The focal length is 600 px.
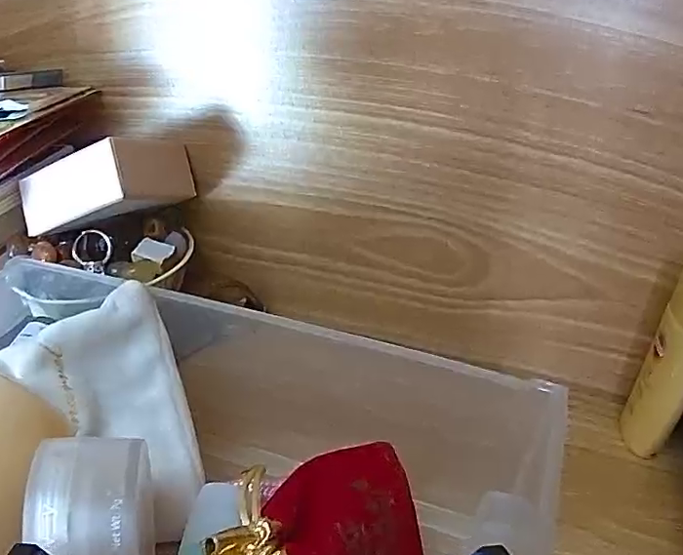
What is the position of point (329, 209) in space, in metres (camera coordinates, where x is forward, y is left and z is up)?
(0.339, 0.006, 0.039)

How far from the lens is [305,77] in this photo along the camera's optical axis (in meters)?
0.31

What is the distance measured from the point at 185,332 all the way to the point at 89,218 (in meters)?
0.10

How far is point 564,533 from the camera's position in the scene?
24.4cm

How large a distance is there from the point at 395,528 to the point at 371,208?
0.605 ft

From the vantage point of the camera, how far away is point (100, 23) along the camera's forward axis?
323mm

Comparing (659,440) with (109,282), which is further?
(659,440)

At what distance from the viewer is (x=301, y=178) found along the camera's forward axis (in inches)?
13.24

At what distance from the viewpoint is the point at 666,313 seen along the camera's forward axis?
0.901 feet

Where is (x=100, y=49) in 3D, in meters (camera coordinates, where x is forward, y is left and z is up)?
(0.331, 0.139, 0.146)

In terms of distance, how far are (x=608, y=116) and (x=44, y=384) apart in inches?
11.07

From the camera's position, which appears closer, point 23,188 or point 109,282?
point 109,282

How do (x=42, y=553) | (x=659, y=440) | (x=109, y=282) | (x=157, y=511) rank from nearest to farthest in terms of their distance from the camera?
(x=42, y=553) < (x=157, y=511) < (x=109, y=282) < (x=659, y=440)

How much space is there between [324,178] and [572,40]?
15.4 cm

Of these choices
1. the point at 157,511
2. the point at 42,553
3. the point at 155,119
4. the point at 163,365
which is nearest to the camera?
the point at 42,553

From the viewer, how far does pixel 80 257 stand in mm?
298

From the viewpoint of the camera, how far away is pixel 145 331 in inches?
9.19

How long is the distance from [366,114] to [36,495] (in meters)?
0.24

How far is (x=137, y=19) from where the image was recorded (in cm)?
31.7

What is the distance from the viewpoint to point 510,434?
221 millimetres

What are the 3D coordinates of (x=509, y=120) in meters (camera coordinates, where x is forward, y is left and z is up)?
(0.291, -0.085, 0.081)

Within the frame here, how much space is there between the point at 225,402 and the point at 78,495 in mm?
130

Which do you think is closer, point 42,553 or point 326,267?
point 42,553
